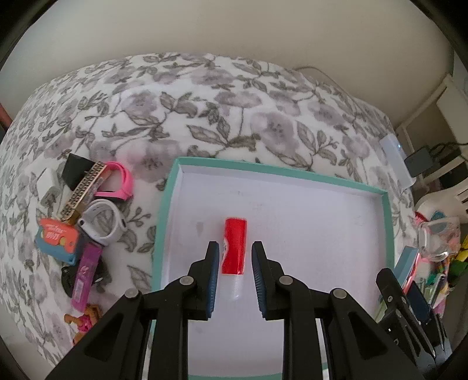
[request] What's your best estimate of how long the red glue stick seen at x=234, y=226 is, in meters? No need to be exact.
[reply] Roughly 0.05 meters.
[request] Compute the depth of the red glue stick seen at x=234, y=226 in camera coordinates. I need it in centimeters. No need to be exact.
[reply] 15 centimeters from the camera.
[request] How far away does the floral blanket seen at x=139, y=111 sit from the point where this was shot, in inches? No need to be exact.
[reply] 9 inches or so.
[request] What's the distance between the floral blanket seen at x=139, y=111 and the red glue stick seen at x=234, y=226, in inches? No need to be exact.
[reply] Roughly 9 inches in a straight line.
